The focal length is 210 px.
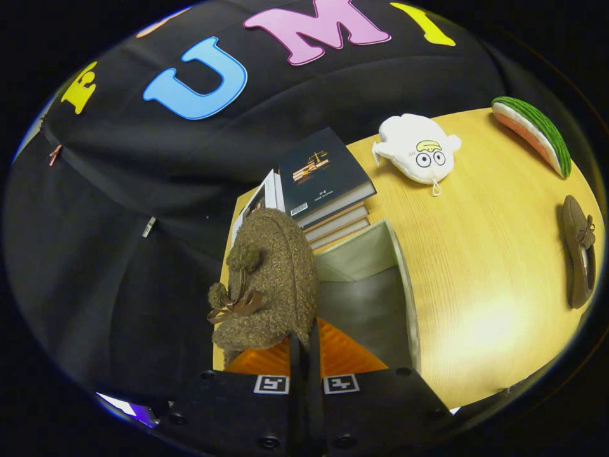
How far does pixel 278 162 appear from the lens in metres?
0.533

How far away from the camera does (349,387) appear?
56 mm

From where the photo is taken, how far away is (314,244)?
1.470 feet

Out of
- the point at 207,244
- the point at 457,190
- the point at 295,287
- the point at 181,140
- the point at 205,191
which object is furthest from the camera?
the point at 207,244

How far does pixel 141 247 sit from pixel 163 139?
573 millimetres

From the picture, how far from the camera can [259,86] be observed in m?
0.493

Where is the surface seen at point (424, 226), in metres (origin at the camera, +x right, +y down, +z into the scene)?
(0.229, -0.006, 0.354)

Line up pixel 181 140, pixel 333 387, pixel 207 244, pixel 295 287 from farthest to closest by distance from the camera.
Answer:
pixel 207 244, pixel 181 140, pixel 295 287, pixel 333 387

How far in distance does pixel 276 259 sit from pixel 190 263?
1.026m

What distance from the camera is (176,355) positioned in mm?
618

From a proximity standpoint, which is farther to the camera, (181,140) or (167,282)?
(167,282)

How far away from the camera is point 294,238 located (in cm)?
15.2

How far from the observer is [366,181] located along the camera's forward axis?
32.8 centimetres

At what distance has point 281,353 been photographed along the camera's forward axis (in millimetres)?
91

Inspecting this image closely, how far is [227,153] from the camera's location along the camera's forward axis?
27.99 inches

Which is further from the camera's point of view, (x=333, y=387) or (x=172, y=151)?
(x=172, y=151)

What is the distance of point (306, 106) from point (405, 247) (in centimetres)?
56.9

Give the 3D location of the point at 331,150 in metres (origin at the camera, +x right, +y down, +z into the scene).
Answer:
(0.059, -0.197, 0.429)

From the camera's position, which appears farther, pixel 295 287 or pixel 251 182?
pixel 251 182

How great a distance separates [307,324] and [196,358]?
0.977 meters

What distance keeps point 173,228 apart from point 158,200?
0.192 metres

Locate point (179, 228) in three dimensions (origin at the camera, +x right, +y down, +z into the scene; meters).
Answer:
(-0.649, -0.004, 0.950)

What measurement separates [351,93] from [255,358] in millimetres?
742
